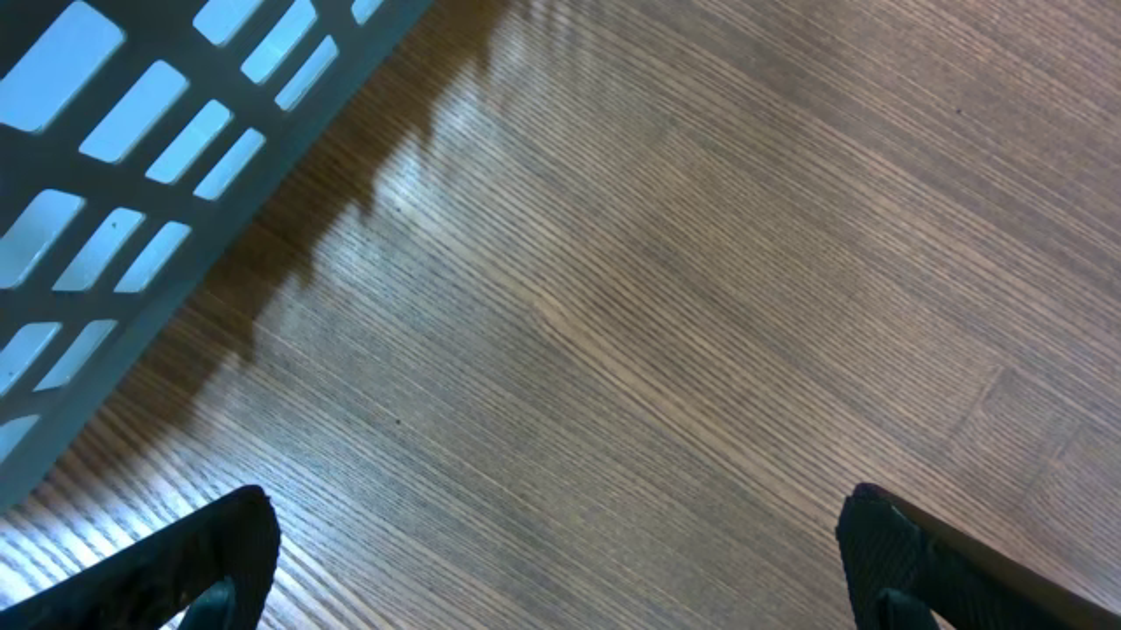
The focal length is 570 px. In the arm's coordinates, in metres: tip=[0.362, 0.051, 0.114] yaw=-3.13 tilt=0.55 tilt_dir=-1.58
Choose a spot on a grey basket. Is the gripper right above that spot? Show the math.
Grey basket: at (172, 97)
Going straight down, the gripper lands at: (556, 432)
Offset right in the image ~ -0.096 m
Offset up in the image ~ 0.090 m
Image right, in the arm's axes = (cos(yaw), sin(yaw)) = (cos(-3.13), sin(-3.13)) = (-1.000, -0.012)
Image up, in the arm's axes = (-sin(yaw), cos(yaw)) = (0.012, -1.000)
Move = offset right * image right + offset up * image up = -0.096 * (-1.000, -0.012) + 0.090 * (0.012, -1.000) = (0.097, -0.089) m
New position = tip + move = (0.362, 0.051) + (0.097, -0.089) = (0.459, -0.038) m
Distance to move = sqrt(0.097**2 + (-0.089)**2) = 0.132 m
Lined up (within 0.02 m)? 0.132 >= 0.02, so no
